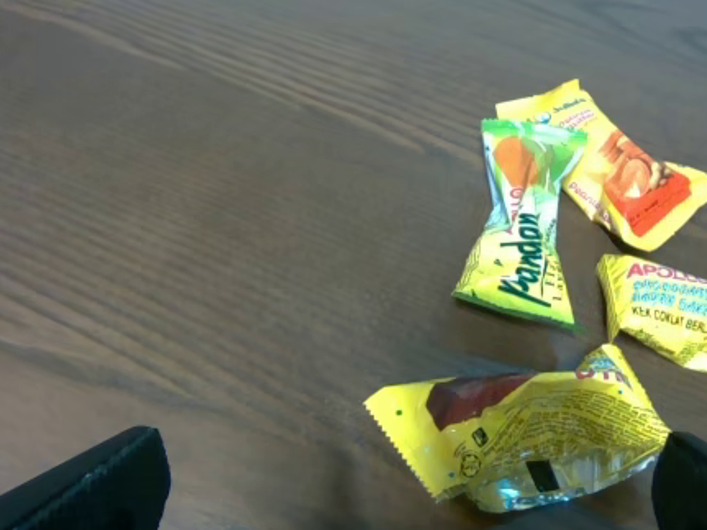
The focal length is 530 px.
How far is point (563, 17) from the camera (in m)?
0.437
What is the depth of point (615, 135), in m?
0.284
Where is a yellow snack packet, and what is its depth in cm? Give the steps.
Pixel: (522, 440)
Edges: (404, 457), (654, 409)
Size in pixels = √((654 - 404)² + (457 - 409)²) = 255 px
Actual size ≈ 9.2 cm
Distance = focal length × actual size / size in pixels = 530 × 9.2 / 255 = 19.1 cm
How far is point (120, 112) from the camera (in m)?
0.301
